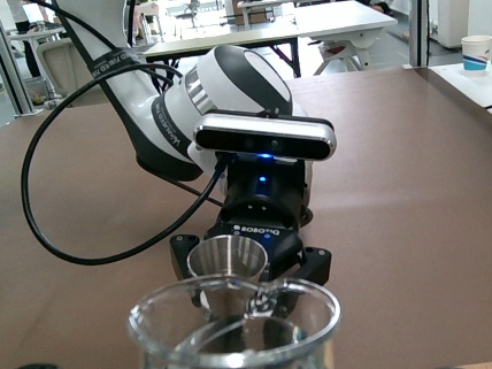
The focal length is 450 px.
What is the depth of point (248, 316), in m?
0.15
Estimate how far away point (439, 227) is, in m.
0.53
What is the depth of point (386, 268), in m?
0.47
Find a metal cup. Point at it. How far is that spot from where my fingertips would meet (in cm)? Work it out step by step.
Where the fingertips would meet: pixel (256, 349), depth ≈ 16.4 cm
Metal cup: pixel (238, 256), depth ≈ 24.5 cm
Forward = object depth - fingertip depth = 24.5 - 16.4 = 8.1 cm
Right of the fingertips ≈ -1.5 cm
Down from the fingertips ≈ -2.1 cm
Straight-line distance = √(forward² + right² + down²) = √(8.1² + (-1.5)² + (-2.1)²) = 8.5 cm
